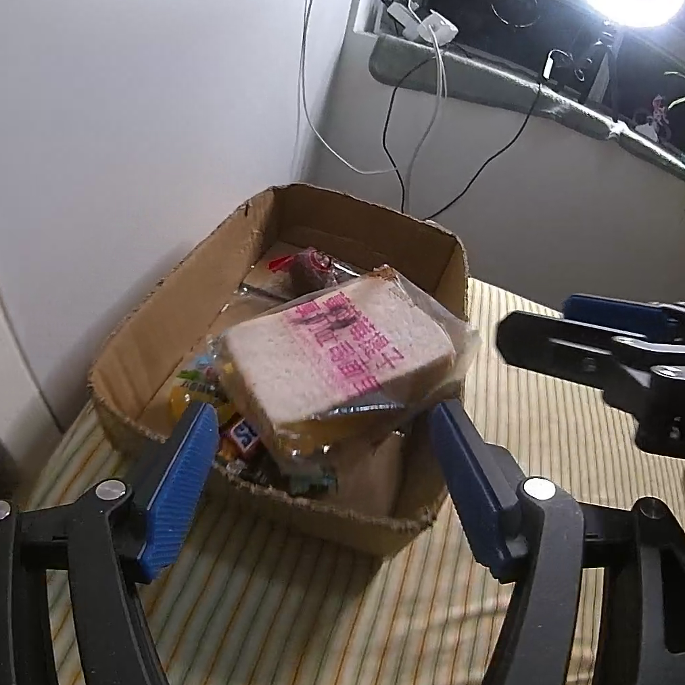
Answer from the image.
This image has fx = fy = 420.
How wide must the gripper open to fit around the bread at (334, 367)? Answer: 11.0 centimeters
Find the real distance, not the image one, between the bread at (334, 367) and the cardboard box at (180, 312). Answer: 10.9 centimeters
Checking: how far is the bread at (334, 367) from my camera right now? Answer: 19.2 centimeters
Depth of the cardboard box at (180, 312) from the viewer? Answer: 24.4 centimeters
